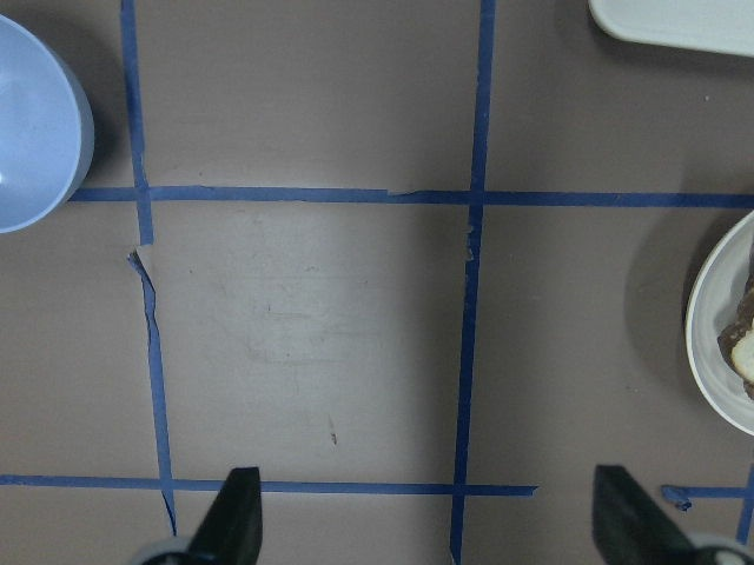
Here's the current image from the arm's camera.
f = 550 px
Pointing the TCP at the plate located at 721,281 means moving it in the image up.
The side offset from the fingertips to the plate located at 721,281 works out to 0.238 meters right.
The distance from the camera to the plate located at 721,281 comes out to 0.404 meters.
